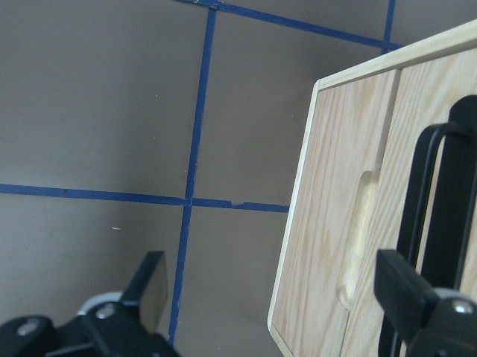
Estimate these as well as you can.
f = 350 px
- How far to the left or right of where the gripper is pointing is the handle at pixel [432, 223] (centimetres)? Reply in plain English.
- The sideways correction needed to align the end effector with the handle at pixel [432, 223] is 10.5 centimeters to the right.
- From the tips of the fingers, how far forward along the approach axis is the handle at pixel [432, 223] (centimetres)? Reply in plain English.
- Along where the gripper points, the separation between its tips and the handle at pixel [432, 223] is 6.2 centimeters.
